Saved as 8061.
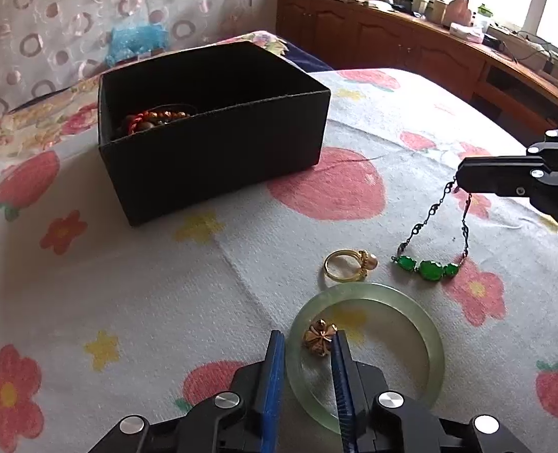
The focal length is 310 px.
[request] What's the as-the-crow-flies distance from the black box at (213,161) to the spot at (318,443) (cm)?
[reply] Around 14.2 centimeters
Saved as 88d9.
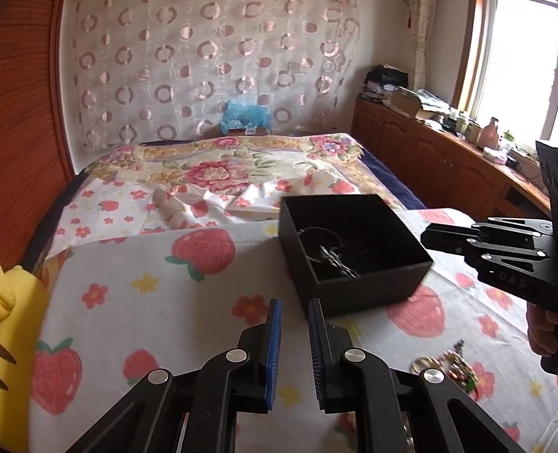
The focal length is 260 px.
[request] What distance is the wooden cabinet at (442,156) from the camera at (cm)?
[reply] Around 128.7 centimeters
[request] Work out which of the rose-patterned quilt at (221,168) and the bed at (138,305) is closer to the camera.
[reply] The bed
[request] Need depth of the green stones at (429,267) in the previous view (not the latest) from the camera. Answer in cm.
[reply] Around 15.1 centimeters
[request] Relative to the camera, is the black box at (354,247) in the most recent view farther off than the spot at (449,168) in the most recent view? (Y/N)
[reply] N
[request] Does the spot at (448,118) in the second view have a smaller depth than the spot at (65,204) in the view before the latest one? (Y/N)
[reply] N
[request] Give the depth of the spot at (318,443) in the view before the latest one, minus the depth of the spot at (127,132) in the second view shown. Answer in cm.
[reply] -155.9 centimeters
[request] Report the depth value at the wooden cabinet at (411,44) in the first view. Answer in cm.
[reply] Around 116.9 centimeters
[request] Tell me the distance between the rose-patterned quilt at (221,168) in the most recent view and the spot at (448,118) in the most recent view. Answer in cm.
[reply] Around 158.6 centimeters
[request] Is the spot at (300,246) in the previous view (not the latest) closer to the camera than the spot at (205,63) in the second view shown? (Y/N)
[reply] Y
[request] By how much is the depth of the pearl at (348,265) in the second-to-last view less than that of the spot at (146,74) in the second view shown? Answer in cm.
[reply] 129.3 centimeters
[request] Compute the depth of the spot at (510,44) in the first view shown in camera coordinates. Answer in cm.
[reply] Around 100.6 centimeters
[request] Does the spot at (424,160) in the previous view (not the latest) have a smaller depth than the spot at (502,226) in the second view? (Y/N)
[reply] N
